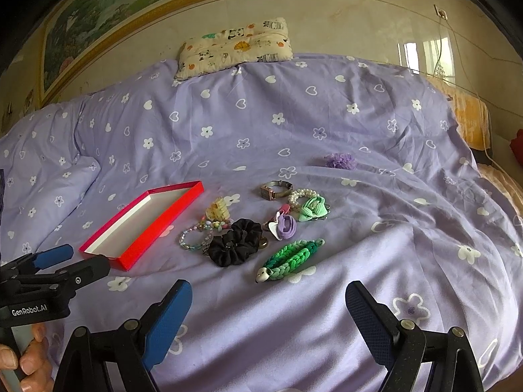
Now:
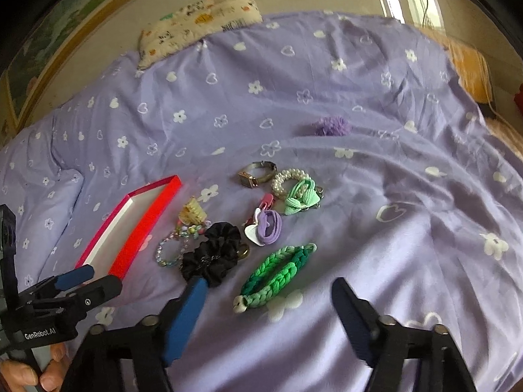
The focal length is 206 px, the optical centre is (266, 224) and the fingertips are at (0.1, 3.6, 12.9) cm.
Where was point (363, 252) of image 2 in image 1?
[360, 245]
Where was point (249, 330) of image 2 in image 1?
[270, 291]
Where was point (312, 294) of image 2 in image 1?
[322, 267]
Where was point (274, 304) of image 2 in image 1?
[291, 275]
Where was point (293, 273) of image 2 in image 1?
[307, 256]
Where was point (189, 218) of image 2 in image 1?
[214, 214]
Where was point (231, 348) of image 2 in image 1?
[253, 306]
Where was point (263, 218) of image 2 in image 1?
[282, 220]
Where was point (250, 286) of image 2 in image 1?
[271, 263]
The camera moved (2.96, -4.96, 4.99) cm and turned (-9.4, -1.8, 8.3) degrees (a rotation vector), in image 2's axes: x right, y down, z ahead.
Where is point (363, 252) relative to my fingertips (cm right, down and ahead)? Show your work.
In image 1: (360, 245)
Lens distortion: small
Without the rotation = (360, 245) rotated by (9.4, 1.8, -8.3) degrees = (368, 197)
Shift in y = 197 - 252 = -55 px
Pixels from centre = 197 - 224 = -27 px
Depth = (focal length × move down - pixels from centre × move ahead) / shift = (206 × (-4.96) - (-27) × 4.99) / (-55) = (-1021.76 - (-134.73)) / (-55) = -887.03 / (-55) = 16.1 cm
Right of the camera ≈ 8.3 cm
Down from the camera ≈ 2.4 cm
Offset = (right, down, depth) - fingertips = (8.3, 2.4, 16.1) - (0.1, 3.6, 12.9) = (8.2, -1.2, 3.2) cm
Is that point where the fingertips would close? no
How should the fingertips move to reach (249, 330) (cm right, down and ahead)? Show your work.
In image 1: (270, 291)
Lens distortion: too large to triangulate
Estimated depth ≈ 13.5 cm
Right of the camera ≈ -1.3 cm
Down from the camera ≈ 7.7 cm
Offset = (right, down, depth) - fingertips = (-1.3, 7.7, 13.5) - (0.1, 3.6, 12.9) = (-1.4, 4.1, 0.6) cm
Is that point where the fingertips would close? no
